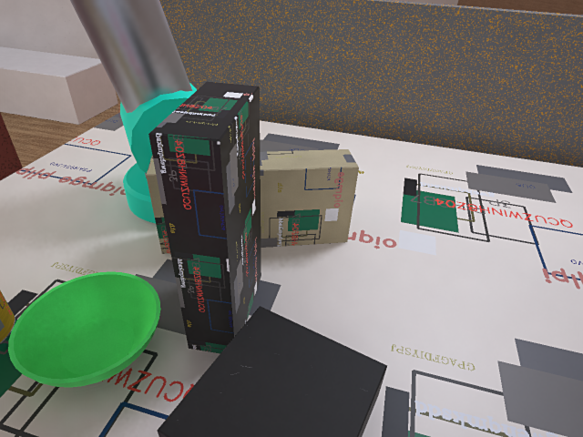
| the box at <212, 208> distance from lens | 8.7in |
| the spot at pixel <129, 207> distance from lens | 17.3in |
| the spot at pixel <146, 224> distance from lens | 16.9in |
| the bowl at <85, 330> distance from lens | 12.2in |
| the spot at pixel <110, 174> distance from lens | 20.1in |
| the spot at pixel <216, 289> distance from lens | 10.2in |
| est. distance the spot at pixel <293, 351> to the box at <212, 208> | 4.4in |
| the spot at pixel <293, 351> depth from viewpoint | 10.3in |
